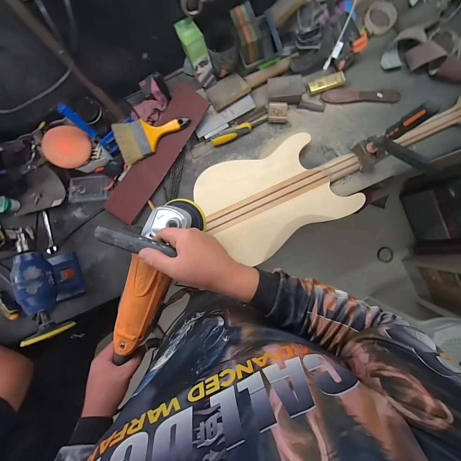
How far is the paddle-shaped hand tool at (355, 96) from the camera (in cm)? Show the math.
Edge pixels: (320, 96), (400, 96)
Physical span parallel to the image plane ≈ 24.2 cm
Span in the image = 400 − 320 = 80 px
Focal length ≈ 230 px
Depth = focal length × physical span / span in the image = 230 × 24.2 / 80 = 69.6 cm
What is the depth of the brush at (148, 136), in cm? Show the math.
Edge pixels: (118, 148), (189, 119)
Physical span parallel to the image plane ≈ 22.4 cm
Span in the image = √((189 − 118)² + (148 − 119)²) = 77 px
Depth = focal length × physical span / span in the image = 230 × 22.4 / 77 = 66.9 cm
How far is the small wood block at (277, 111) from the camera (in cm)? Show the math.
Edge pixels: (277, 102), (277, 123)
Physical span parallel to the image plane ≈ 6.5 cm
Span in the image = 123 − 102 = 21 px
Depth = focal length × physical span / span in the image = 230 × 6.5 / 21 = 71.2 cm
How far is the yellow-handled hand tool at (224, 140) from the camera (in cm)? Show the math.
Edge pixels: (191, 155), (251, 124)
Physical span parallel to the image plane ≈ 20.4 cm
Span in the image = √((251 − 191)² + (155 − 124)²) = 68 px
Depth = focal length × physical span / span in the image = 230 × 20.4 / 68 = 69.0 cm
